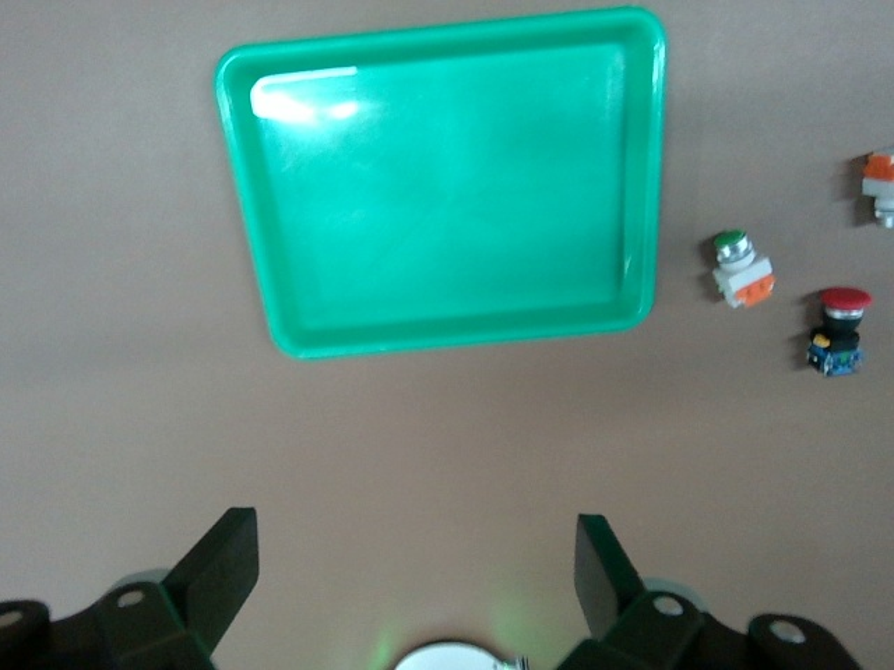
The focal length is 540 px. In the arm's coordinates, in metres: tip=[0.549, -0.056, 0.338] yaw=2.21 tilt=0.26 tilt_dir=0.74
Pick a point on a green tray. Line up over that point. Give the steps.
Green tray: pixel (447, 335)
Going straight down, the gripper lands at: (428, 281)
Offset right in the image ≈ 0.017 m
Offset up in the image ≈ -0.046 m
Image right, in the arm's axes = (cos(yaw), sin(yaw)) = (cos(2.21), sin(2.21)) = (-0.597, 0.803)
Image up, in the arm's axes = (-sin(yaw), cos(yaw)) = (-0.803, -0.597)
Move = offset right × image right + offset up × image up = 0.017 × (-0.597, 0.803) + (-0.046) × (-0.803, -0.597) = (0.027, 0.041) m
New position = tip + move = (0.549, -0.056) + (0.027, 0.041) = (0.576, -0.015) m
Distance to move = √(0.027² + 0.041²) = 0.049 m
Lined up already (within 0.02 m)? 0.049 ≥ 0.02, so no
